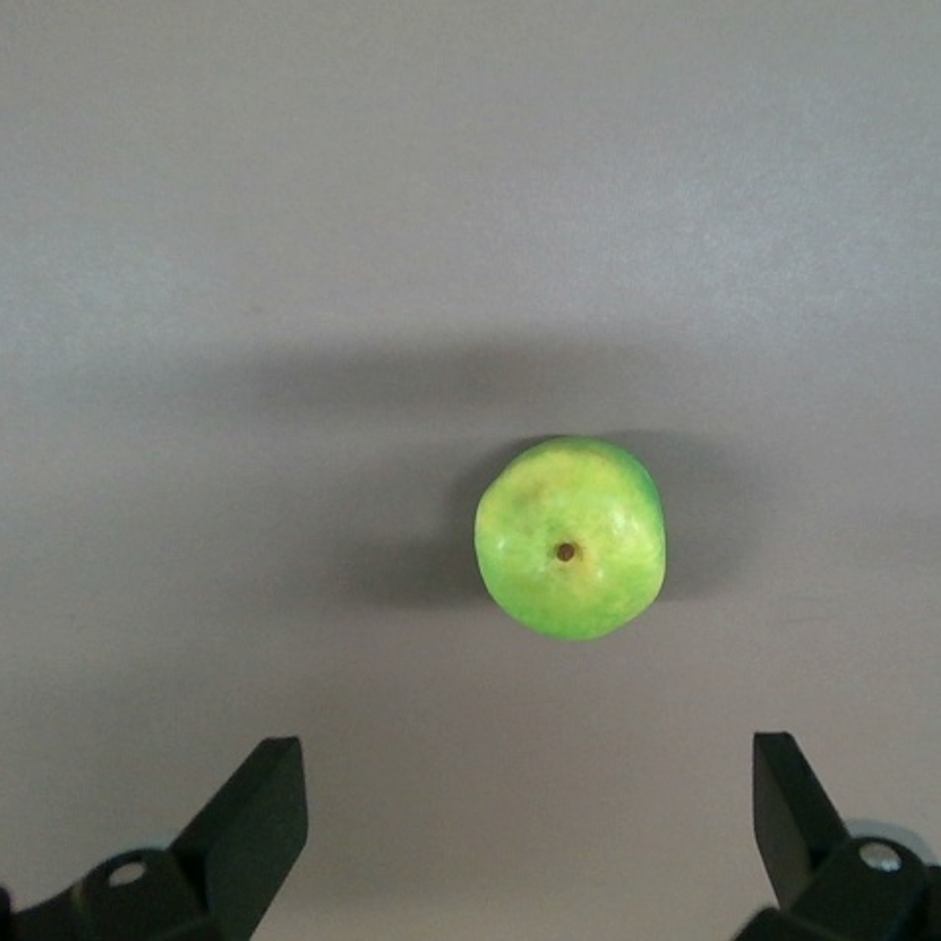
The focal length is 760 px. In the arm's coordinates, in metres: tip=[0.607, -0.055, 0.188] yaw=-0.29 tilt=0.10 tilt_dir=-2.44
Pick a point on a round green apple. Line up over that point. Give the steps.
Round green apple: pixel (567, 522)
Where the gripper would land: (564, 563)
Offset right in the image: about 0.001 m
Offset up in the image: about 0.016 m
Image right, in the arm's axes = (cos(yaw), sin(yaw)) = (cos(-0.29), sin(-0.29)) = (0.958, -0.286)
Image up, in the arm's axes = (-sin(yaw), cos(yaw)) = (0.286, 0.958)
Move = offset right * image right + offset up * image up = 0.001 * (0.958, -0.286) + 0.016 * (0.286, 0.958) = (0.006, 0.015) m
Goal = tip + move = (0.607, -0.055) + (0.006, 0.015) = (0.613, -0.040) m
Length of the move = sqrt(0.006^2 + 0.015^2) = 0.016 m
Lined up already (within 0.02 m)? 0.016 < 0.02, so yes
